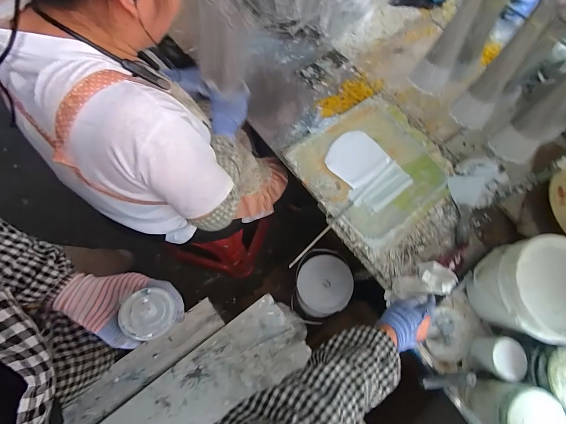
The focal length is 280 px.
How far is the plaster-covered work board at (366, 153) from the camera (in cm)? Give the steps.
Opposite edges: (307, 136), (391, 237)
Real size ≈ 37.1 cm
Size in the image = sqrt((391 - 307)^2 + (237 - 136)^2) = 131 px
Distance = focal length * real size / size in the image = 280 * 37.1 / 131 = 79.3 cm
